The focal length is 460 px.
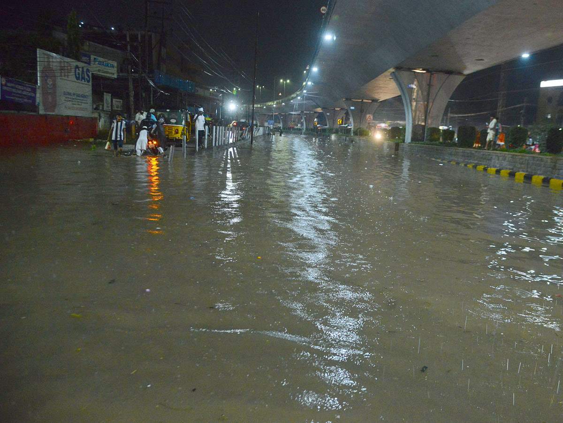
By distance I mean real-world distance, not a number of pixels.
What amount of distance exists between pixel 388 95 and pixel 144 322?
64.3 meters

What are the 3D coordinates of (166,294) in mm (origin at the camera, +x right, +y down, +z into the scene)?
(-1031, 741, 4078)

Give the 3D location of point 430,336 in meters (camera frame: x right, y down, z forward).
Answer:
(1.14, 0.95, 3.47)

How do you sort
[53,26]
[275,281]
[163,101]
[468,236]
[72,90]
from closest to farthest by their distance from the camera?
1. [275,281]
2. [468,236]
3. [72,90]
4. [53,26]
5. [163,101]

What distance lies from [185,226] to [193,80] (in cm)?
7538

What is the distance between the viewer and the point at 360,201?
32.5ft

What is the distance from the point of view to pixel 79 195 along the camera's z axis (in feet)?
29.7

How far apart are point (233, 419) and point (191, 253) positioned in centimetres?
317

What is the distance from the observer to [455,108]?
77.8 m

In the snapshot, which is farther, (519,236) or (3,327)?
(519,236)

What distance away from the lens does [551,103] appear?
48875 mm

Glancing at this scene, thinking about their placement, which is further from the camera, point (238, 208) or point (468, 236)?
point (238, 208)

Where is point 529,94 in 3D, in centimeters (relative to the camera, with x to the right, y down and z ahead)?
(2965, -1397, 5438)

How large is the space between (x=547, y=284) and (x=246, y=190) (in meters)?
7.28

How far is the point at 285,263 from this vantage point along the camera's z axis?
5.14 metres

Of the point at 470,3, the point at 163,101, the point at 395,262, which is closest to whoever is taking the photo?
the point at 395,262

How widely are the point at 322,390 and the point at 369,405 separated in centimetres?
29

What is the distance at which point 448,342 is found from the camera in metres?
3.39

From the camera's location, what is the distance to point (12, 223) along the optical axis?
6.52 m

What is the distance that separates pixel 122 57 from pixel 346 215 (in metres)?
47.8

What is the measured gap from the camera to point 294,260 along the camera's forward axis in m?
5.30

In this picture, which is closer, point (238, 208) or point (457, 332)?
point (457, 332)

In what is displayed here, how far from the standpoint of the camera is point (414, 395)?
2.69m
